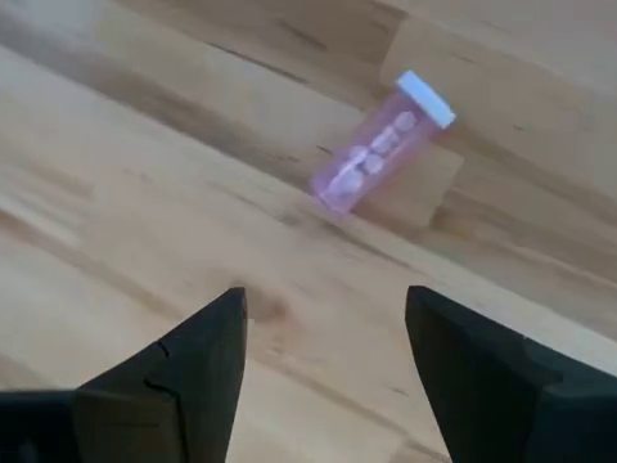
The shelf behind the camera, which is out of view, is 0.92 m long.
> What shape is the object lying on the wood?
A short cylinder
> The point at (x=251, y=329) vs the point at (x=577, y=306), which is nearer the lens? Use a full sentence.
In this photo, of the point at (x=251, y=329) and the point at (x=577, y=306), the one closer to the camera is the point at (x=577, y=306).
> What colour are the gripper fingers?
The gripper fingers are black.
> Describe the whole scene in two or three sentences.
A small translucent pink container with a white cap lies on its side on a light wooden surface, with a few pale round pieces visible through it. Two black gripper fingers reach in from the bottom of the view, and nothing is held between them.
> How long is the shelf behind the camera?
The shelf behind the camera is 0.92 m long.
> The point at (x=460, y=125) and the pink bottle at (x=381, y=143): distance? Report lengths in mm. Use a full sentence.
Measured in 3D, the distance from the point at (x=460, y=125) to the pink bottle at (x=381, y=143) is 34 millimeters.
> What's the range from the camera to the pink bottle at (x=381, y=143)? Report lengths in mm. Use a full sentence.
From the lens, the pink bottle at (x=381, y=143) is about 190 millimeters away.
